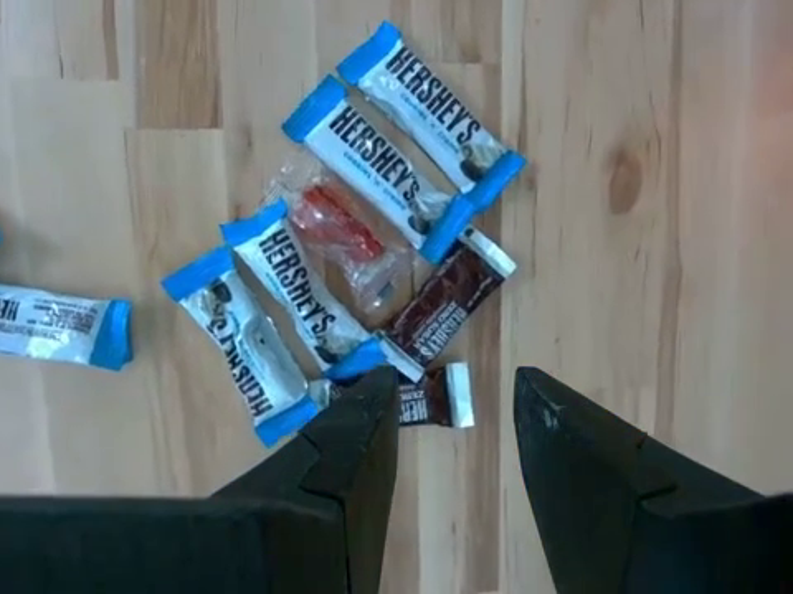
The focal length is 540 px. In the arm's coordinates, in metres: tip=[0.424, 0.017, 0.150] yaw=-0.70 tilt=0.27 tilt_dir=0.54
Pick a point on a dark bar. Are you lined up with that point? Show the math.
Dark bar: at (443, 309)
Spot straight below the gripper: (408, 313)
Offset right in the image: about 0.017 m
Offset up in the image: about 0.001 m
Image right, in the arm's axes = (cos(yaw), sin(yaw)) = (cos(-0.70), sin(-0.70)) = (0.765, -0.644)
Image up, in the arm's axes = (-sin(yaw), cos(yaw)) = (0.644, 0.765)
Move = offset right * image right + offset up * image up = 0.017 * (0.765, -0.644) + 0.001 * (0.644, 0.765) = (0.014, -0.010) m
New position = tip + move = (0.424, 0.017) + (0.014, -0.010) = (0.438, 0.007) m
Length of the move = sqrt(0.014^2 + (-0.010)^2) = 0.017 m
Lined up (within 0.02 m)? 0.017 < 0.02, so yes
